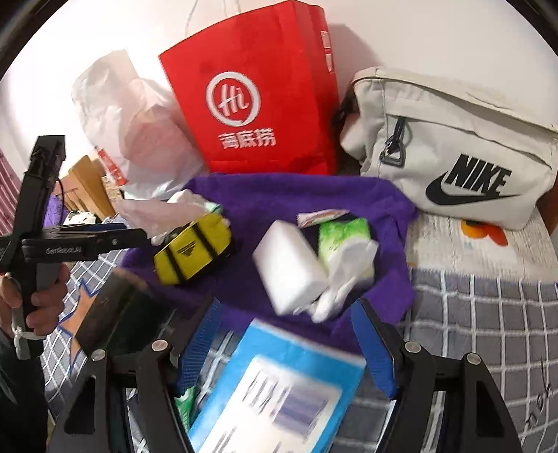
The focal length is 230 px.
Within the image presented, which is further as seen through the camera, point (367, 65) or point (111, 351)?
point (367, 65)

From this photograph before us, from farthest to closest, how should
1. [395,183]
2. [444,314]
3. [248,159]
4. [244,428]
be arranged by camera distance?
1. [248,159]
2. [395,183]
3. [444,314]
4. [244,428]

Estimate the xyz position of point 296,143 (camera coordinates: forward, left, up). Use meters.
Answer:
(0.291, -0.023, 0.112)

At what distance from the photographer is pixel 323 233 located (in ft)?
0.784

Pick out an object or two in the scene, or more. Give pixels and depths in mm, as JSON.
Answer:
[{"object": "pale Nike bag", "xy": [459, 146], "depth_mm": 182}, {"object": "sponge block", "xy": [289, 264], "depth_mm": 192}, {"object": "light blue packet", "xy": [282, 393], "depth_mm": 112}]

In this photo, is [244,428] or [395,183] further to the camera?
[395,183]

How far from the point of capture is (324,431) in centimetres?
9.0

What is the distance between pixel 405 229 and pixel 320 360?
0.166 metres

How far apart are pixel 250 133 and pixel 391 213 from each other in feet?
0.712

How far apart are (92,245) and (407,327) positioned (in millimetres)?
277

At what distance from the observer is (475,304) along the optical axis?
0.159 m

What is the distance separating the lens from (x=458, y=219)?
239 millimetres

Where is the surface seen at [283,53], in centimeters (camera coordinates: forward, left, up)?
(20.5, -0.3, 19.9)

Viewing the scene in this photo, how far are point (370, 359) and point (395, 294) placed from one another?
0.367ft

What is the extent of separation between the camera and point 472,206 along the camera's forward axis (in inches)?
8.14

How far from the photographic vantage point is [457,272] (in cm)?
19.1

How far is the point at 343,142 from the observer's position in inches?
11.34

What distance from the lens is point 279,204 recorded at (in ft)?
1.060
